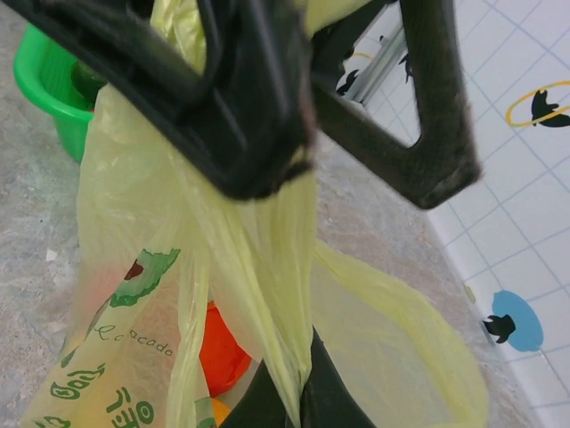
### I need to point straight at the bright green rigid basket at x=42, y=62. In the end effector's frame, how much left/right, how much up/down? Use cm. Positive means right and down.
(-23.3, -5.9)

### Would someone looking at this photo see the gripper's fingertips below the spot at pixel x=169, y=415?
no

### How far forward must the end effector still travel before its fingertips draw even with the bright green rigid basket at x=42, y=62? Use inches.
10.8

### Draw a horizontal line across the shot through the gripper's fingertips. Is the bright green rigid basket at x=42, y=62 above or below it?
above

